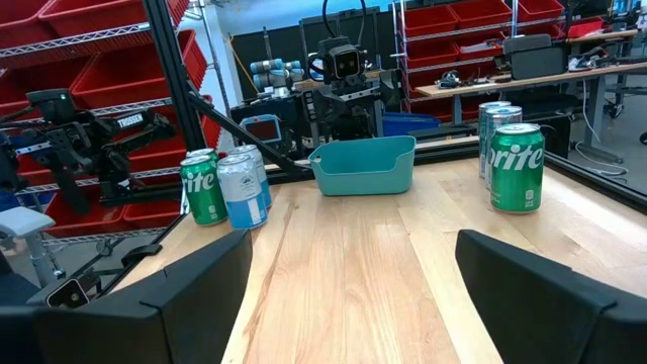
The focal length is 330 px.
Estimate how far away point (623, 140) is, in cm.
281.1
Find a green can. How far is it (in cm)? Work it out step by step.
Location: (198, 167)
Edge pixels: (196, 157), (210, 224)
Size in pixels = sqrt((210 - 196)^2 + (224 - 157)^2) = 68 px
Actual size: about 12.4 cm
Depth = focal length * actual size / size in pixels = 330 * 12.4 / 68 = 60.2 cm
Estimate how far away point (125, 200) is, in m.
0.824
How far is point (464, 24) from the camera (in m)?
2.789
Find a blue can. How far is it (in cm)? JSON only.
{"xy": [248, 150], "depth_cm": 58.4}
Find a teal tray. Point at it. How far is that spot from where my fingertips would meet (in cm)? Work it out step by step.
Where the fingertips would meet: pixel (356, 240), depth: about 10.9 cm
Teal tray: pixel (371, 157), depth: about 70.6 cm
Forward = object depth - fingertip depth = 70.6 - 10.9 = 59.7 cm
Right of the fingertips: about 9.1 cm
Down from the fingertips: about -7.8 cm
Straight-line distance = sqrt(forward^2 + right^2 + down^2) = sqrt(59.7^2 + 9.1^2 + (-7.8)^2) = 60.9 cm
